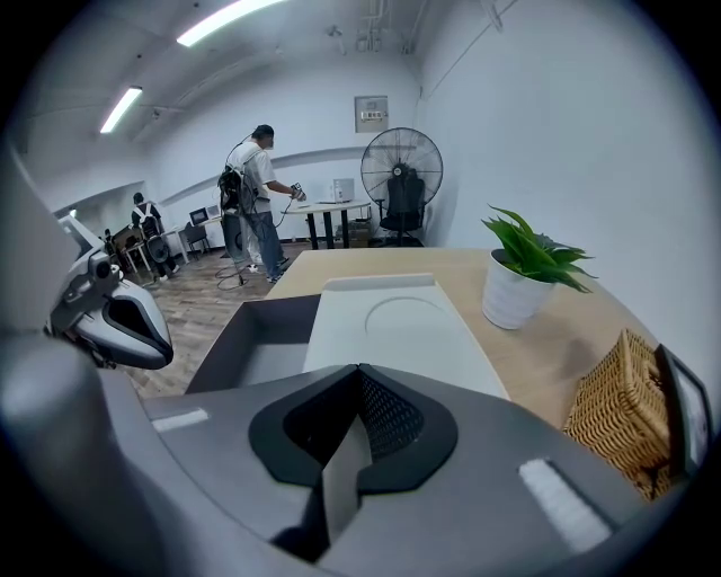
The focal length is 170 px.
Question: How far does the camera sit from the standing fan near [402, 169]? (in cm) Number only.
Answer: 149.4

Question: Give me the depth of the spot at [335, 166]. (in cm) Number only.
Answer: 221.0

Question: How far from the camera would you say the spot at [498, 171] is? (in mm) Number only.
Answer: 742

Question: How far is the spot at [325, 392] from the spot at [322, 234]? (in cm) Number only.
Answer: 278.2

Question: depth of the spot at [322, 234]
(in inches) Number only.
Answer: 104.5

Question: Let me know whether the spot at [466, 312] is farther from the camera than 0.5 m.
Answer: Nope.

